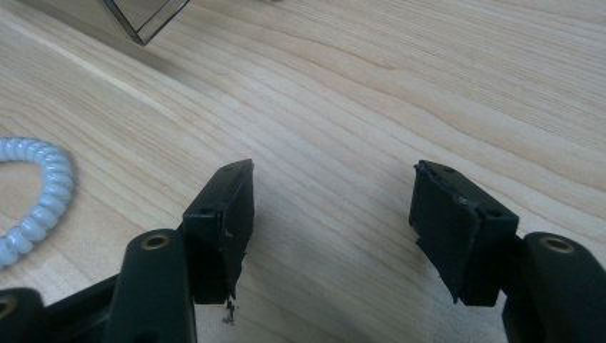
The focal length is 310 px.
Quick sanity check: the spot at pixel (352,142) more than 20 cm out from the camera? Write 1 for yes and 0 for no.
0
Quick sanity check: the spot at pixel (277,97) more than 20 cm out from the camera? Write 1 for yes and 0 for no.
0
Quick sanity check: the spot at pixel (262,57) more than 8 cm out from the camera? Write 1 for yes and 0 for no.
1
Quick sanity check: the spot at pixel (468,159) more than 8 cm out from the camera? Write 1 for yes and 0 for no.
1
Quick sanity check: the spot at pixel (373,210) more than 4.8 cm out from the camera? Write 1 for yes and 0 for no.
1
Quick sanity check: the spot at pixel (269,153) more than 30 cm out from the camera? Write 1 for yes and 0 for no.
0
